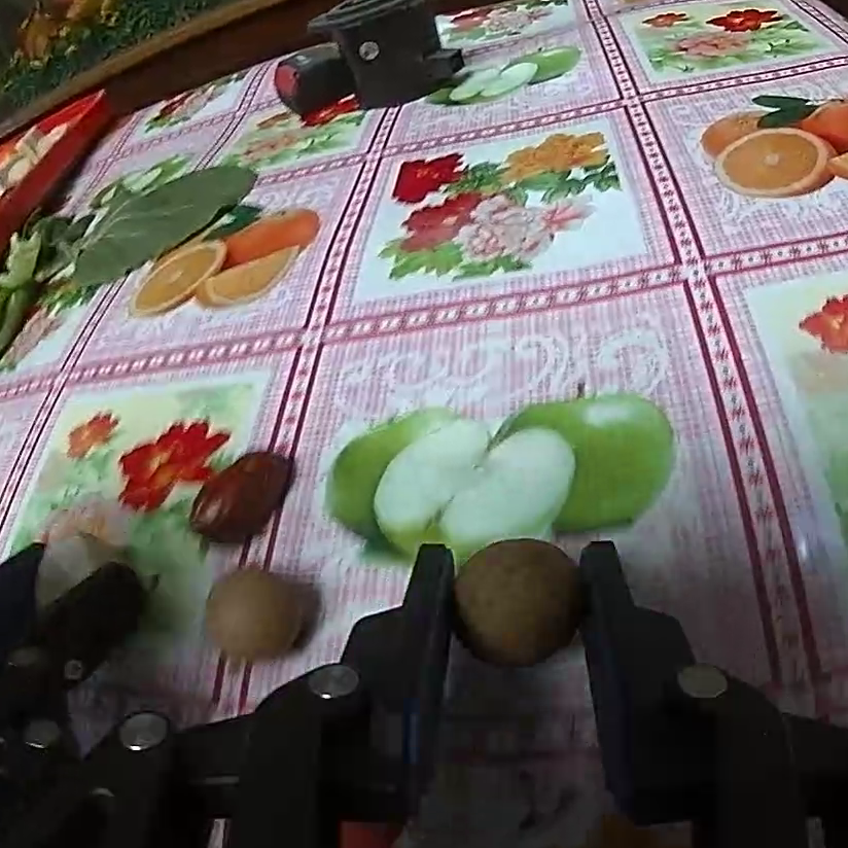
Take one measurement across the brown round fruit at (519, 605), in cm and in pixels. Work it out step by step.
Actual span ≈ 2.2 cm
Edge pixels: (519, 539), (519, 666)
Apparent span = 666 − 539 = 127 px
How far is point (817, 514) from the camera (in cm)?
12.1
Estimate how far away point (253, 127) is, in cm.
34.8
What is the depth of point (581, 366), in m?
0.17
